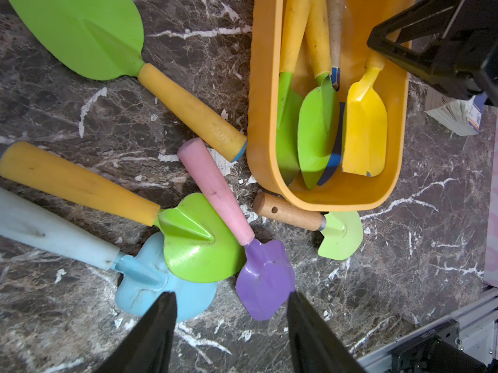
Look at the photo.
To slide the light blue shovel located at x=19, y=226 horizontally in the image until it touches the purple shovel located at x=266, y=276, which way does the light blue shovel located at x=19, y=226 move, right or left?
right
Suppose you trimmed away the right half of the picture. Would most of the light blue shovel located at x=19, y=226 remain?
yes
